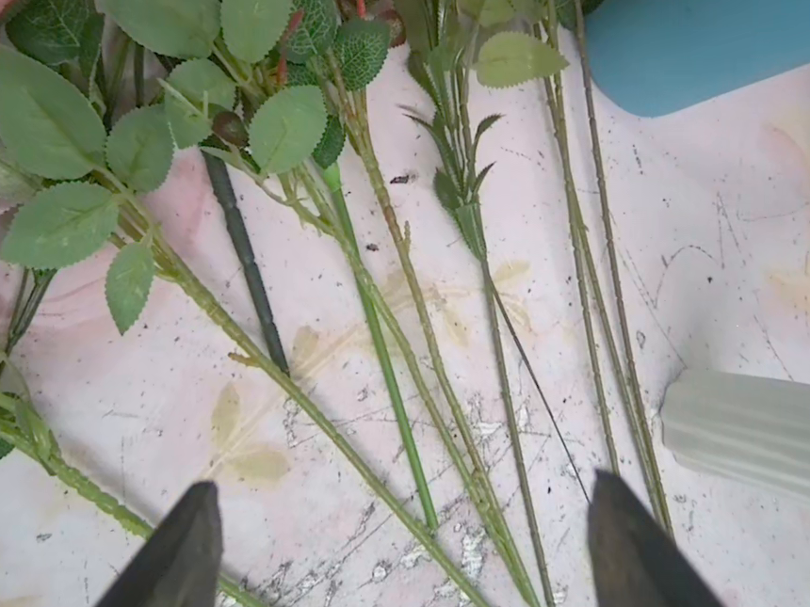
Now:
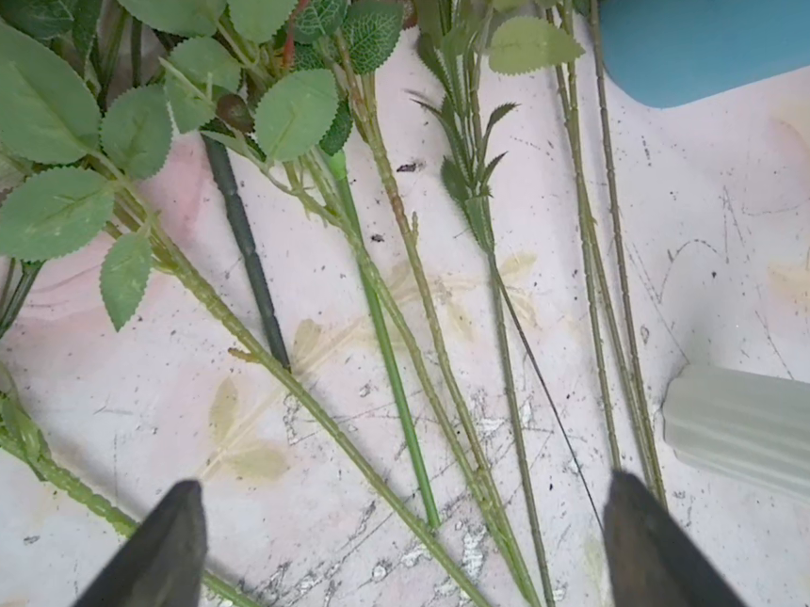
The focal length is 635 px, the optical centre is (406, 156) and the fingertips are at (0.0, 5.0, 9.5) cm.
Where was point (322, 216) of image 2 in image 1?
[317, 226]
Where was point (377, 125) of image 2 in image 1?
[369, 138]
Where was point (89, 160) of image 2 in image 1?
[95, 175]
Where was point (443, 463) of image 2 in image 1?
[440, 466]
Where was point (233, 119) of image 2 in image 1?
[228, 135]
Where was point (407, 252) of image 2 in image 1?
[401, 260]
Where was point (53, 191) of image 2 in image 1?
[61, 204]
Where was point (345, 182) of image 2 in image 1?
[339, 193]
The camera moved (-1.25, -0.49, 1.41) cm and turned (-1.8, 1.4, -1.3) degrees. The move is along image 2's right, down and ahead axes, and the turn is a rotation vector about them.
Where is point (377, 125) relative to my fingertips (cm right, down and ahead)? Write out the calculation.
Match in image 1: (369, 138)
Lens distortion: small
Corrected for the turn = (369, 138) rotated by (1.8, -1.4, 1.3) degrees = (354, 117)
Shift in x = 354 − 377 = -23 px
Pixels from centre = 354 − 406 = -52 px
Depth = (focal length × move right − pixels from centre × move ahead) ÷ shift = (635 × (-1.25) − (-52) × 1.41) ÷ (-23) = (-793.75 − (-73.32)) ÷ (-23) = -720.43 ÷ (-23) = 31.3 cm
Right of the camera = (x − centre x) × depth ÷ focal length = (377 − 406) × 31.3 ÷ 635 = -1.4 cm
Down from the camera = (y − centre y) × depth ÷ focal length = (125 − 156) × 31.3 ÷ 635 = -1.5 cm
Offset = (right, down, depth) − fingertips = (-1.4, -1.5, 31.3) − (0.0, 5.0, 9.5) = (-1.4, -6.5, 21.8) cm
Would the fingertips close on that exact spot? no
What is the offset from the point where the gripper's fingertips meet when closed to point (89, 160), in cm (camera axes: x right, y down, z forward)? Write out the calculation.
Match in image 1: (95, 175)
Lens distortion: small
Corrected for the turn = (95, 175) rotated by (1.8, -1.4, 1.3) degrees = (75, 148)
Shift in x = 75 − 89 = -14 px
Pixels from centre = 75 − 406 = -331 px
Depth = (focal length × move right − pixels from centre × move ahead) ÷ shift = (635 × (-1.25) − (-331) × 1.41) ÷ (-14) = (-793.75 − (-466.71)) ÷ (-14) = -327.04 ÷ (-14) = 23.4 cm
Right of the camera = (x − centre x) × depth ÷ focal length = (89 − 406) × 23.4 ÷ 635 = -11.7 cm
Down from the camera = (y − centre y) × depth ÷ focal length = (160 − 156) × 23.4 ÷ 635 = 0.1 cm
Offset = (right, down, depth) − fingertips = (-11.7, 0.1, 23.4) − (0.0, 5.0, 9.5) = (-11.7, -4.9, 13.9) cm
Would the fingertips close on that exact spot? no
